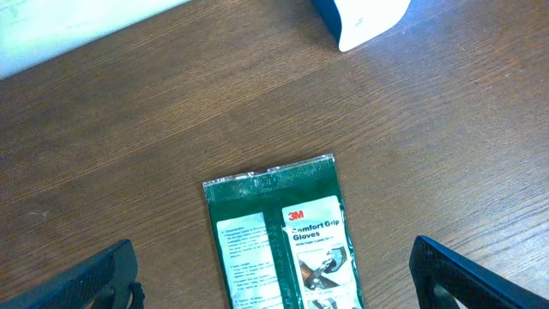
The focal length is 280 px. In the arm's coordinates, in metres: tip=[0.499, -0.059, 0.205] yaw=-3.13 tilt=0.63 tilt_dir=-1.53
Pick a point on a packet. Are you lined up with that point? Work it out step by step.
Packet: at (285, 245)
Going straight down, the gripper lands at: (277, 220)
Error right in the image ~ 0.008 m
Error up in the image ~ -0.025 m
Image right, in the arm's axes = (cos(yaw), sin(yaw)) = (cos(-3.13), sin(-3.13)) = (-1.000, -0.012)
Image up, in the arm's axes = (-sin(yaw), cos(yaw)) = (0.012, -1.000)
Move = error right * image right + error up * image up = 0.008 * (-1.000, -0.012) + (-0.025) * (0.012, -1.000) = (-0.008, 0.025) m
Target = tip + move = (0.499, -0.059) + (-0.008, 0.025) = (0.491, -0.034) m
Distance to move = sqrt((-0.008)**2 + 0.025**2) = 0.026 m
Lined up (within 0.02 m)? 0.026 >= 0.02, so no
